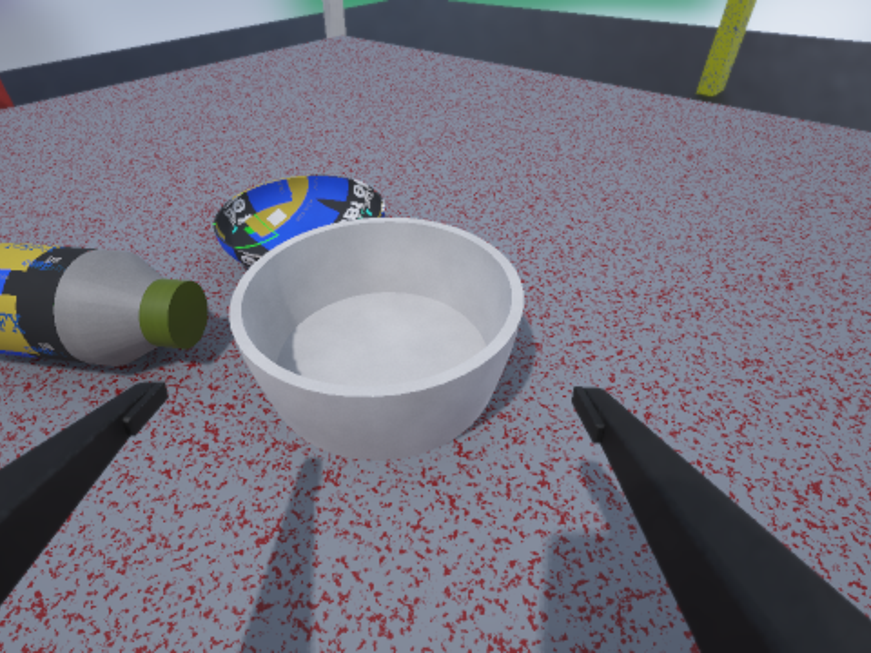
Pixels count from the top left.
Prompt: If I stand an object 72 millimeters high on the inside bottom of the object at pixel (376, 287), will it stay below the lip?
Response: No.

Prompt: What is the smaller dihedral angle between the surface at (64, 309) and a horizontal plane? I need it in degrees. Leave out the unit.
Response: 53

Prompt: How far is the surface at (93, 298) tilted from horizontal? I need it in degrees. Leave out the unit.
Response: 49

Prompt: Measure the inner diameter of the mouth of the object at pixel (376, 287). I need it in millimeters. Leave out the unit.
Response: 105

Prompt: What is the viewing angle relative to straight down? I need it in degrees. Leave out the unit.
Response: 49

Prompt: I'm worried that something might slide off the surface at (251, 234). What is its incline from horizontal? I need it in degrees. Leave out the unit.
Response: 29

